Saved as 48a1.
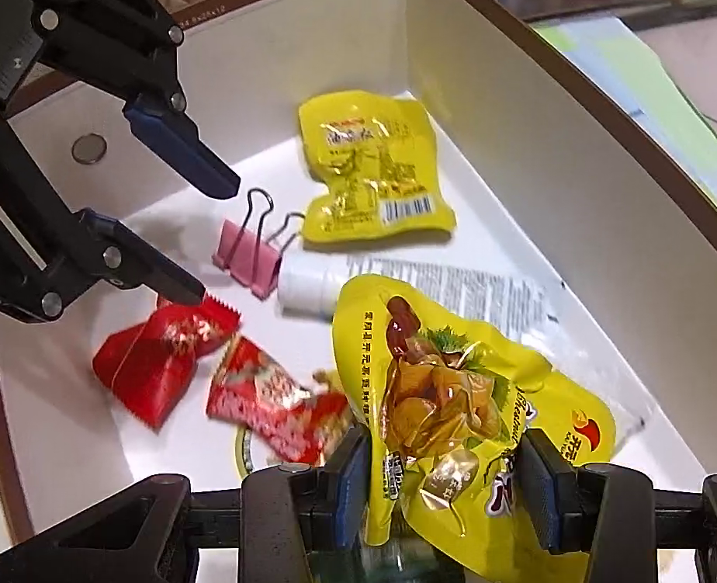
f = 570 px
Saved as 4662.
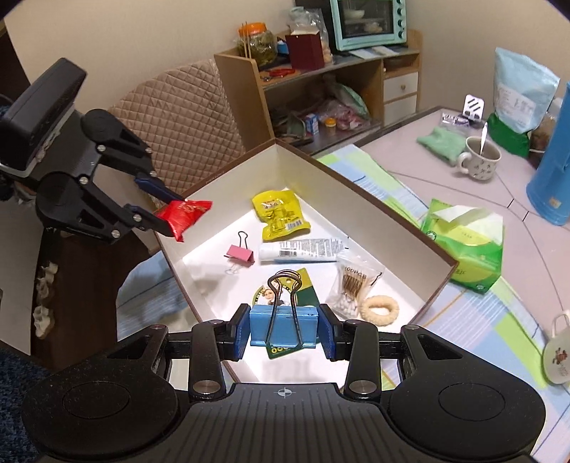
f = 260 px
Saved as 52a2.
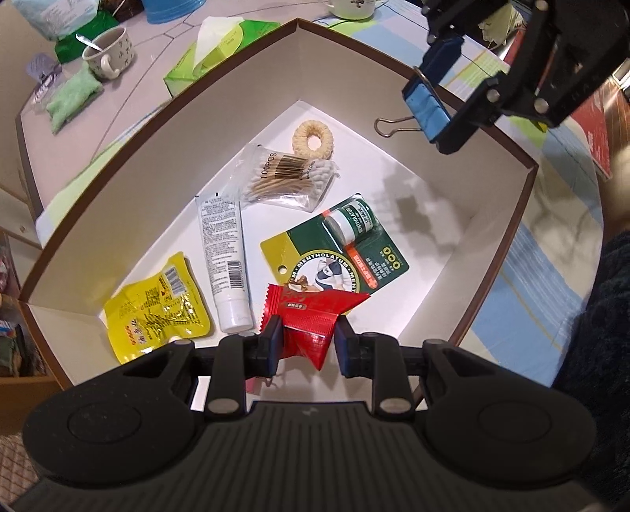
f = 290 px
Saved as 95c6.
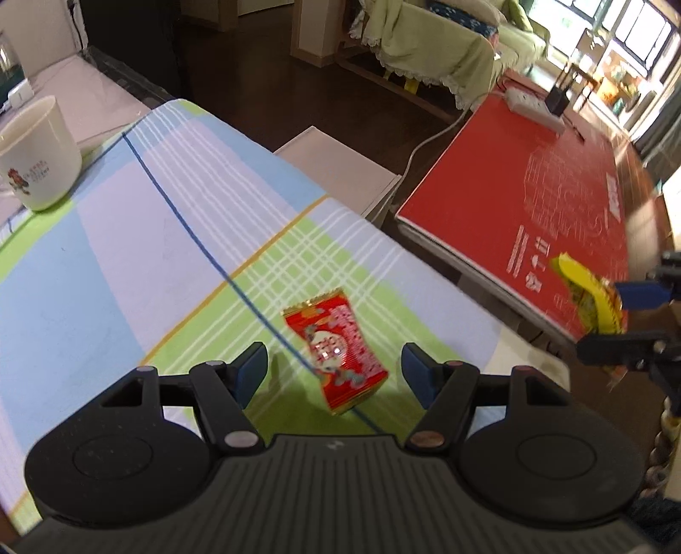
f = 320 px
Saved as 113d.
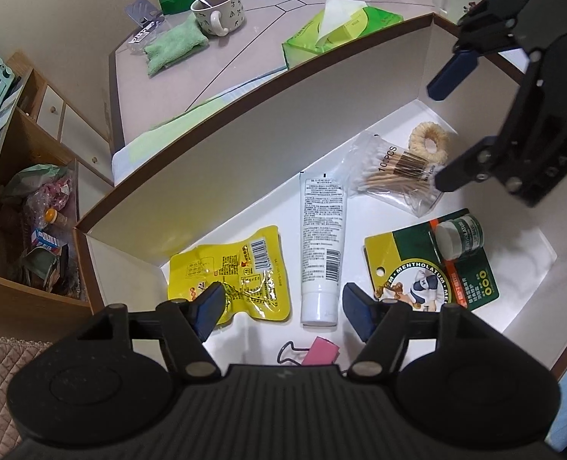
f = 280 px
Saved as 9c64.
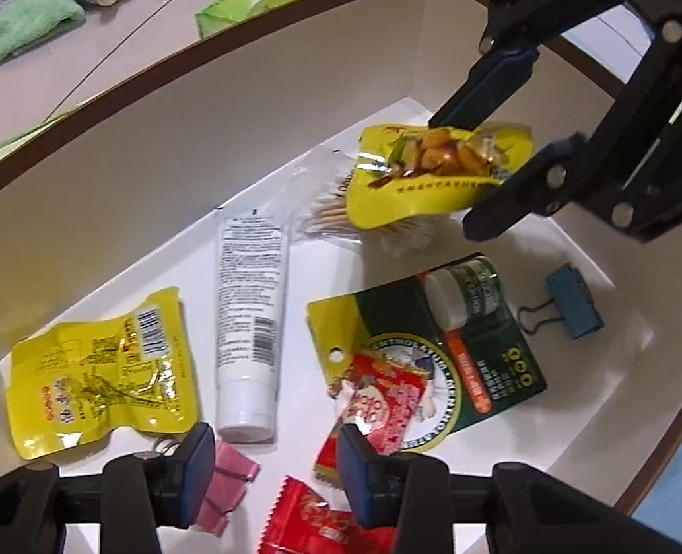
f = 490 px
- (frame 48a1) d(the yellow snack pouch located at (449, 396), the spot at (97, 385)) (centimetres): 21.4
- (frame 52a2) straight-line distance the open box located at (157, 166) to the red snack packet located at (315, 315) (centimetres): 17.5
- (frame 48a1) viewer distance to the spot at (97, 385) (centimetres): 27.5
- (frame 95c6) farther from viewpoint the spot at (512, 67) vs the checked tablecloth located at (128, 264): spot at (512, 67)
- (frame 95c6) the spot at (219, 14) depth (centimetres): 178.8
